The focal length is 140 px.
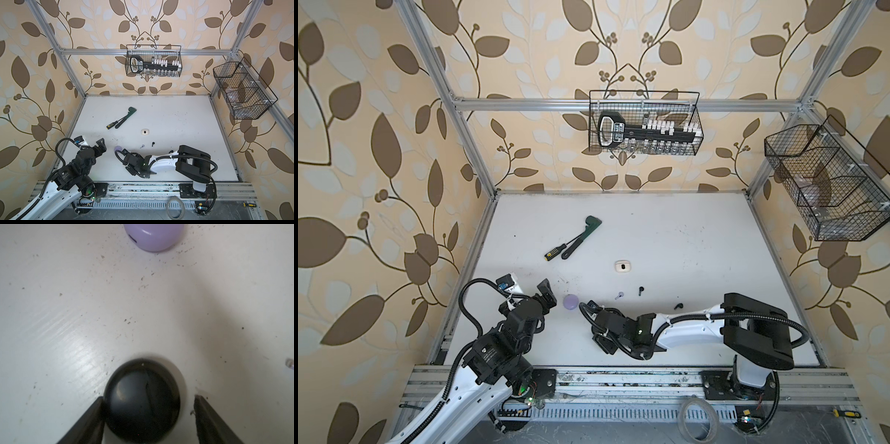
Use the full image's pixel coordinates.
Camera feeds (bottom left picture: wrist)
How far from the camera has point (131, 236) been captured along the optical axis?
103 millimetres

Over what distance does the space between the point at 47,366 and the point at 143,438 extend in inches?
3.24

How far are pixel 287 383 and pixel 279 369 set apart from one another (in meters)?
0.01

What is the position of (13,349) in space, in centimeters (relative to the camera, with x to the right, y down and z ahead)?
(-9.9, 1.0, 10.6)

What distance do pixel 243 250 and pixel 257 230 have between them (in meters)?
0.02

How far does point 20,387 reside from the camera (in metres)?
0.10

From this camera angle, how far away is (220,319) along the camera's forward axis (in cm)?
10.9

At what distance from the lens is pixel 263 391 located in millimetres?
104

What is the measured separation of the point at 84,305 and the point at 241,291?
12.9cm

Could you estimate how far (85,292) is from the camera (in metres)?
0.11

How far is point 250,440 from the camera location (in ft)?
0.33

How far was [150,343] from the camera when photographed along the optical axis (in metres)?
0.11

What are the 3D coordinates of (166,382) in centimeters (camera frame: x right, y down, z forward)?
(1.3, 2.9, 8.9)

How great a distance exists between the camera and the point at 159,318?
0.356 feet
